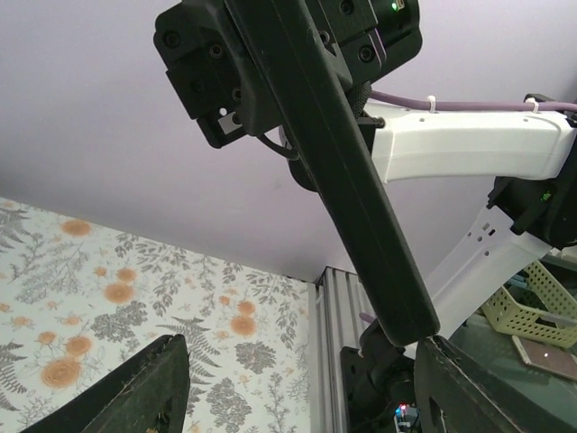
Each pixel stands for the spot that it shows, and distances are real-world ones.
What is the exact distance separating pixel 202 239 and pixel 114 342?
302 millimetres

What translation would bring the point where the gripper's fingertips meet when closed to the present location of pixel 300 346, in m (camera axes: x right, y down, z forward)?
(0.016, 0.173, 0.525)

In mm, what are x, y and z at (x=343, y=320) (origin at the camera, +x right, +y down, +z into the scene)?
(98, 186, 698)

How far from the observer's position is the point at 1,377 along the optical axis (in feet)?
1.45

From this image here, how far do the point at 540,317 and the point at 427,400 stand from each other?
34.03 inches

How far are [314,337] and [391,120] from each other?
1.459 feet

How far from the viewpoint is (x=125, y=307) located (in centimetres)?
57.8

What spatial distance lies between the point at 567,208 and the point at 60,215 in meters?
0.81

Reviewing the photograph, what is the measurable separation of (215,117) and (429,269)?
0.73m

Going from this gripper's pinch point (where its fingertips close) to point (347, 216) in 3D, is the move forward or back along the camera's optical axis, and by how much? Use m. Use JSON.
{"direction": "back", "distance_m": 0.020}

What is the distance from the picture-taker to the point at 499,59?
60.5cm

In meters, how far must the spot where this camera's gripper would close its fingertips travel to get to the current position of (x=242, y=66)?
0.09

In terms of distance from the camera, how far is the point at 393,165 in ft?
1.00

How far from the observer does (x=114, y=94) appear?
2.155 ft

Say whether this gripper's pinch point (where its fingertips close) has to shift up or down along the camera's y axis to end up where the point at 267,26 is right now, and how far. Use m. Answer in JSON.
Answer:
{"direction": "up", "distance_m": 0.068}

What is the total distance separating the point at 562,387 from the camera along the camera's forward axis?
2.396 ft

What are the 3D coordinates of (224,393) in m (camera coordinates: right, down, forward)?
(-0.083, 0.232, 0.512)

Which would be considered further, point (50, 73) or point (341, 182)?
point (50, 73)

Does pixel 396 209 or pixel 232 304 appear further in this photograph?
pixel 396 209

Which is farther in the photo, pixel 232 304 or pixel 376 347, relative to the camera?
pixel 232 304

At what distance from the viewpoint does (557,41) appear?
591mm

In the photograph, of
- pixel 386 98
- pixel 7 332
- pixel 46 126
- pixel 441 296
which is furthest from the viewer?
pixel 46 126

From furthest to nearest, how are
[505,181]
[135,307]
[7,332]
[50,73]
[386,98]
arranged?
1. [50,73]
2. [135,307]
3. [7,332]
4. [505,181]
5. [386,98]

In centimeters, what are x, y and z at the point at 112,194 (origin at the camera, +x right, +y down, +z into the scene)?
(-33.5, -4.2, 74.5)

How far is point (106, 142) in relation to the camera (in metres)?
0.70

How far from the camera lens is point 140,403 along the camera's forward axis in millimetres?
69

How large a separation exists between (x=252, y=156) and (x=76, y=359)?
0.41m
